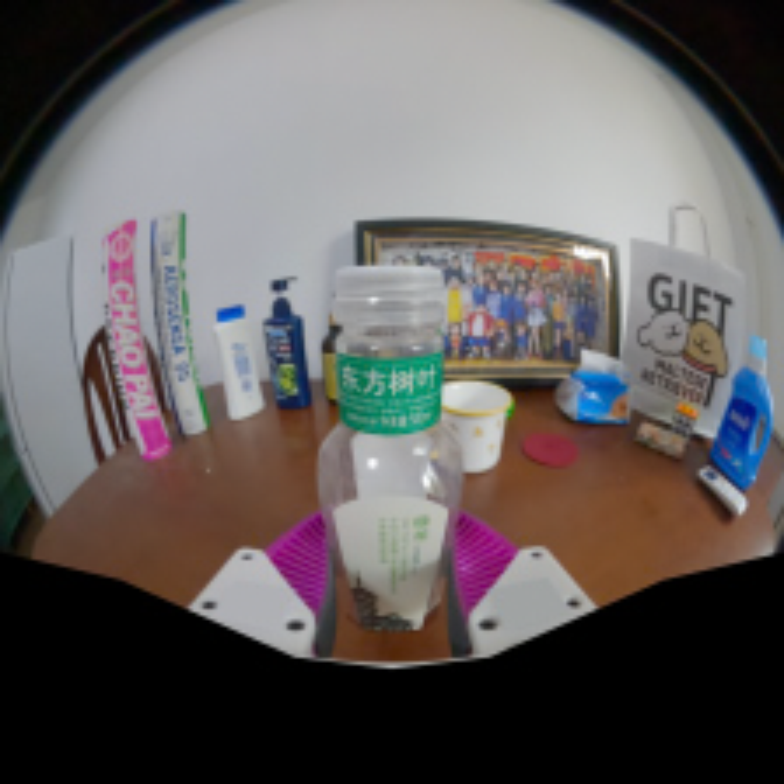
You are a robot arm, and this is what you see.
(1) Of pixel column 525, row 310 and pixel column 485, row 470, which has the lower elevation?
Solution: pixel column 485, row 470
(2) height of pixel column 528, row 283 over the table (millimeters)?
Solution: 219 millimeters
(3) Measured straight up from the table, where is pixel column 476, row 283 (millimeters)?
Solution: 212 millimeters
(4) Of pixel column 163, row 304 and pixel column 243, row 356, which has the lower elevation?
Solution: pixel column 243, row 356
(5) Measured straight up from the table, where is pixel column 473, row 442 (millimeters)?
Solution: 49 millimeters
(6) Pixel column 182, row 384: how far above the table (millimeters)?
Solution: 96 millimeters
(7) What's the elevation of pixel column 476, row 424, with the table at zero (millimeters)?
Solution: 73 millimeters
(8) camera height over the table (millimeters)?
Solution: 235 millimeters
